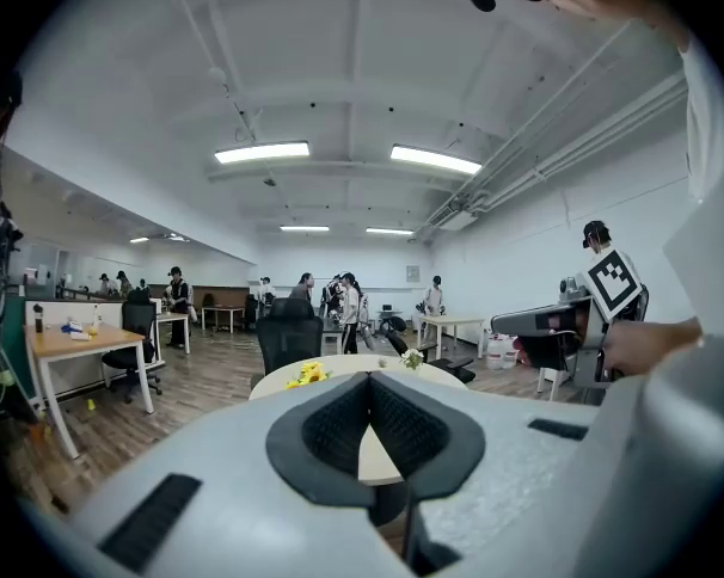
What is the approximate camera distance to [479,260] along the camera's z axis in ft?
12.197

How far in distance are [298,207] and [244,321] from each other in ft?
12.554

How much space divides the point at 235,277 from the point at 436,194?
622.5 centimetres

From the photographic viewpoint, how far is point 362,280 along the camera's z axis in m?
5.584

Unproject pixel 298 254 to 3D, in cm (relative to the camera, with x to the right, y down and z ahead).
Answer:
(-200.5, -106.2, 543.4)

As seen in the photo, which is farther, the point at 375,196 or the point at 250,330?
the point at 250,330

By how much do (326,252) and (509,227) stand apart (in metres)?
4.805

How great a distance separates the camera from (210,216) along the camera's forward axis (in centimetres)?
301.2

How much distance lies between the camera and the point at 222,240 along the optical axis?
353.6 centimetres

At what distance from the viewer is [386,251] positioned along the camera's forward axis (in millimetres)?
5722

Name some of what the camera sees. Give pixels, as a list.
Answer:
- distant flowers (305, 373)

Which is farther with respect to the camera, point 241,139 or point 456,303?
point 456,303

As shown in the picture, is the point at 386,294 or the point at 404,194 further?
the point at 386,294

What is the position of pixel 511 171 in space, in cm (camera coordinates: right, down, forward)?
(265.3, -207.5, 227.0)

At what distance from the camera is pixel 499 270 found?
3.098 metres

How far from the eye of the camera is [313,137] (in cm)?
235.8

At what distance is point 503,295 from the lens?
2.996 metres

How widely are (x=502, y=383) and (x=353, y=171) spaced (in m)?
4.206
